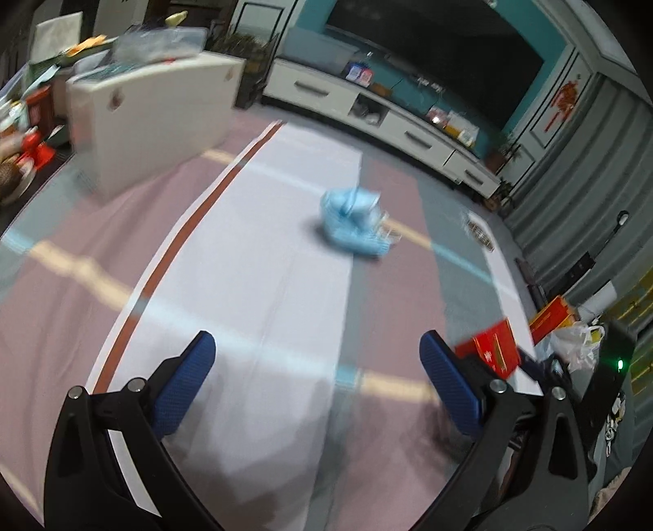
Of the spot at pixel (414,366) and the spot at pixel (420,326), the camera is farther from the spot at pixel (420,326).
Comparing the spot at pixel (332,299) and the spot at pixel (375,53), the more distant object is the spot at pixel (375,53).
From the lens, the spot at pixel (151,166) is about 0.20 meters away.
